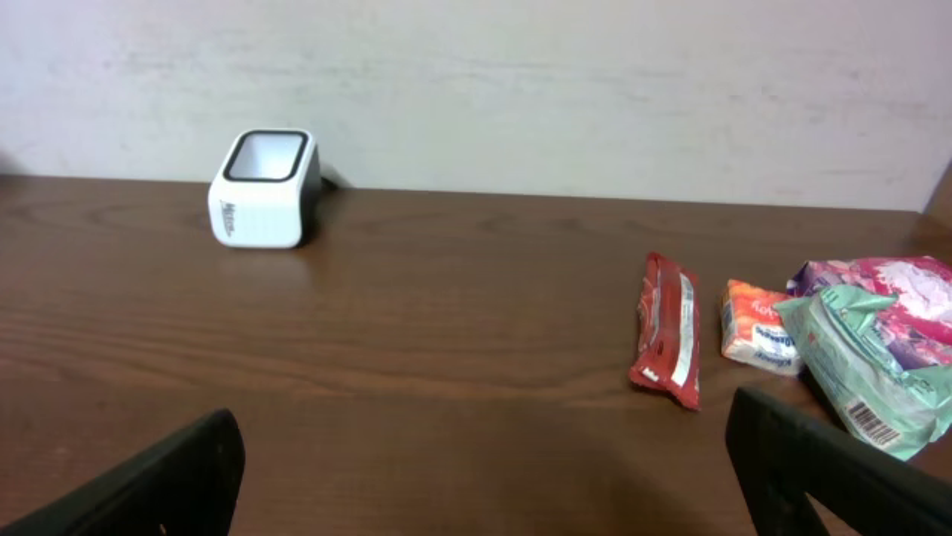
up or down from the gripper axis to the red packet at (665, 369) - down
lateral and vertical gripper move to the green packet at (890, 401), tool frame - right 23.7 cm, down 11.1 cm
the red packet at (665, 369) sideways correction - right 12.8 cm
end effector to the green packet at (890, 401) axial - 14.5 cm
